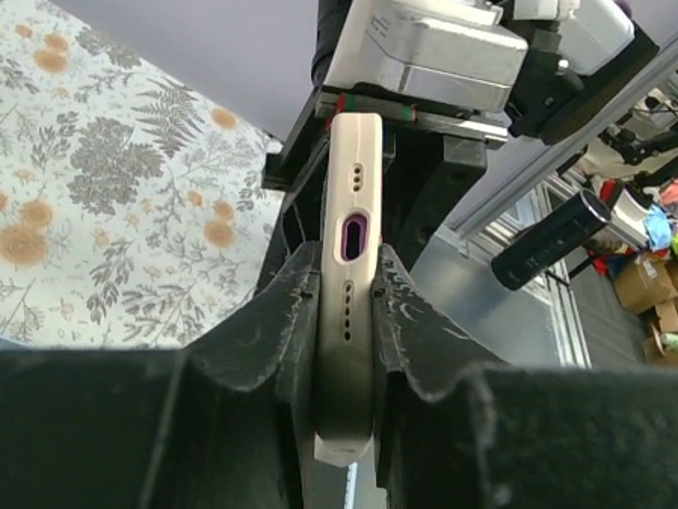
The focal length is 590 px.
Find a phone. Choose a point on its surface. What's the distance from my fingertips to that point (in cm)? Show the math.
Where the fingertips would meet: at (341, 257), depth ~ 14.9 cm
Phone: at (352, 197), depth ~ 12.4 cm
Ahead = object depth - fingertip depth = 12.4 - 14.9 = -2.5 cm
Right of the fingertips ~ 0.3 cm
Down from the fingertips ~ -1.6 cm
Distance = sqrt(ahead**2 + right**2 + down**2) = sqrt((-2.5)**2 + 0.3**2 + (-1.6)**2) = 3.0 cm
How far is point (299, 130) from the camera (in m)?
0.26
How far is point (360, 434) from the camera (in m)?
0.11
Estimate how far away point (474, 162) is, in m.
0.23
